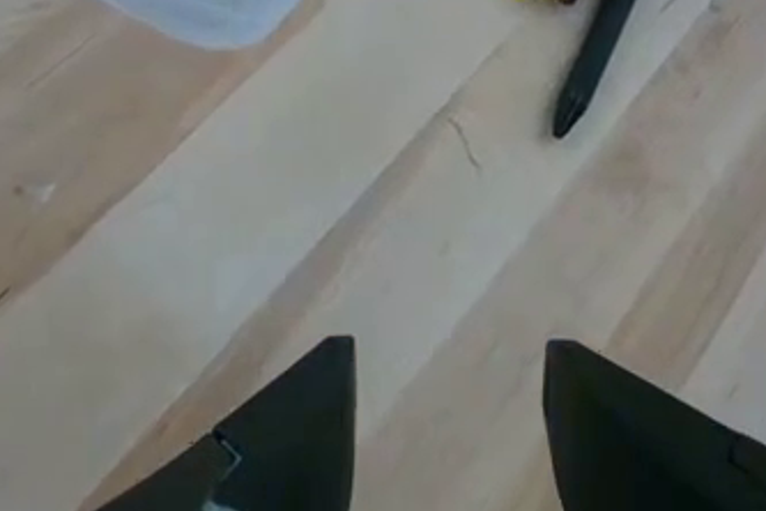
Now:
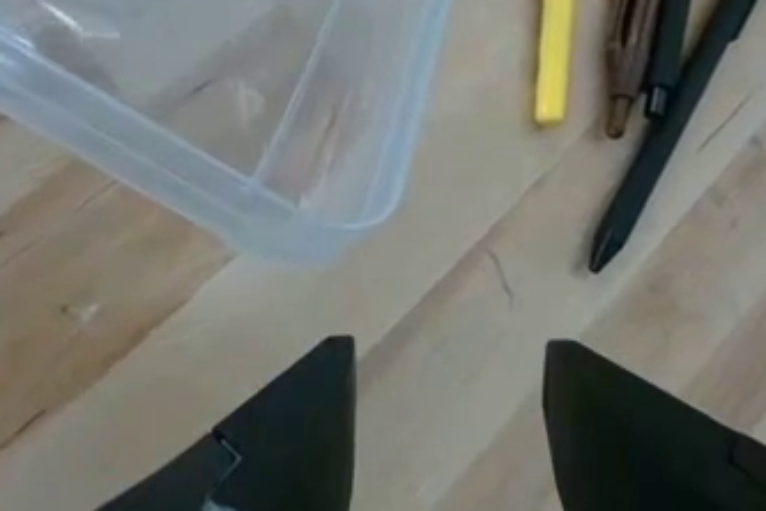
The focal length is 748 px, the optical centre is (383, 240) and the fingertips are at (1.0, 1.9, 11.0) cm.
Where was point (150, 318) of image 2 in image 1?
[111, 193]
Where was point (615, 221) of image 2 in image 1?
[575, 87]
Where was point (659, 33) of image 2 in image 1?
out of view
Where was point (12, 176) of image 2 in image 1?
out of view
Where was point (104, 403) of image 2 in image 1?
[70, 282]
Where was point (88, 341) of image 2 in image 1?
[48, 219]
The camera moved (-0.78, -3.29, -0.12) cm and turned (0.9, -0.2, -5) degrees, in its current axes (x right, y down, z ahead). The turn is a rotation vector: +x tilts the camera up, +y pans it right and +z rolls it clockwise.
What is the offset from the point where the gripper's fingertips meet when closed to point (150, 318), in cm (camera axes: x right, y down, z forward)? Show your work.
In image 1: (111, 193)
Lens distortion: small
Without the rotation = (111, 193) rotated by (-0.9, 0.2, 5) degrees = (119, 181)
Shift in y = 181 - 318 = -137 px
Pixels from centre = 181 - 240 = -59 px
Depth = (focal length · move down - pixels from centre · move ahead) / shift = (748 · (-3.29) - (-59) · (-0.12)) / (-137) = (-2460.92 - 7.08) / (-137) = -2468 / (-137) = 18.0 cm
Right of the camera = (x - centre x) · depth / focal length = (150 - 383) · 18.0 / 748 = -5.6 cm
Down from the camera = (y - centre y) · depth / focal length = (318 - 240) · 18.0 / 748 = 1.9 cm
Offset = (right, down, depth) - fingertips = (-5.6, 1.9, 18.0) - (1.0, 1.9, 11.0) = (-6.6, 0.0, 7.0) cm
Between the fingers? no
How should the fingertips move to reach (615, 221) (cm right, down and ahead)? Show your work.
In image 1: (575, 87)
Lens distortion: small
Without the rotation = (575, 87) rotated by (-0.9, 0.2, 5) degrees = (589, 116)
Shift in y = 116 - 221 = -105 px
Pixels from centre = 116 - 240 = -124 px
Depth = (focal length · move down - pixels from centre · move ahead) / shift = (748 · (-3.29) - (-124) · (-0.12)) / (-105) = (-2460.92 - 14.88) / (-105) = -2475.8 / (-105) = 23.6 cm
Right of the camera = (x - centre x) · depth / focal length = (615 - 383) · 23.6 / 748 = 7.3 cm
Down from the camera = (y - centre y) · depth / focal length = (221 - 240) · 23.6 / 748 = -0.6 cm
Offset = (right, down, depth) - fingertips = (7.3, -0.6, 23.6) - (1.0, 1.9, 11.0) = (6.3, -2.5, 12.6) cm
Between the fingers? no
